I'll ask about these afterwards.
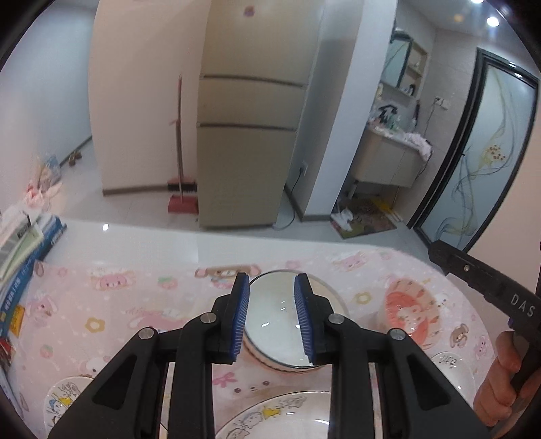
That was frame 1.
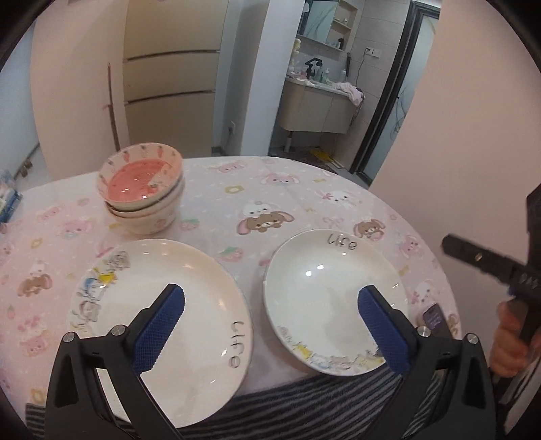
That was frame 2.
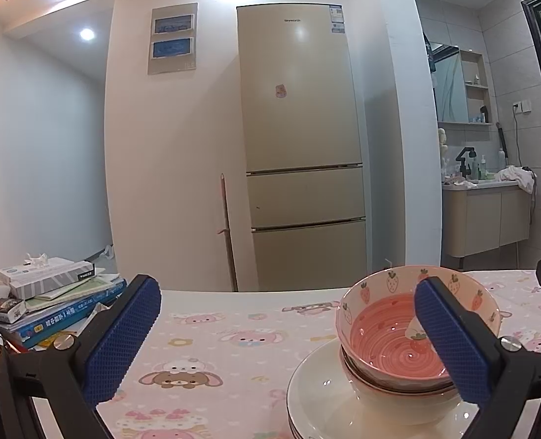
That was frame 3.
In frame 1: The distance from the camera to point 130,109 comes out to 103 centimeters.
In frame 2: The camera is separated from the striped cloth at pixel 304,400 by 14 centimeters.
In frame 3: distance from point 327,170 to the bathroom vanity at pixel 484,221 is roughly 104 centimeters
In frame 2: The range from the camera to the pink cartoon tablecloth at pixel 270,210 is 35 centimeters.
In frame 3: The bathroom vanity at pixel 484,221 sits 145 centimeters from the camera.
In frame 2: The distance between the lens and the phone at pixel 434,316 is 23 centimeters.
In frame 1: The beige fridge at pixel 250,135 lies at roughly 96 centimeters from the camera.
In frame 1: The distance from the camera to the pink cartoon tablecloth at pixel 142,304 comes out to 23 centimeters.
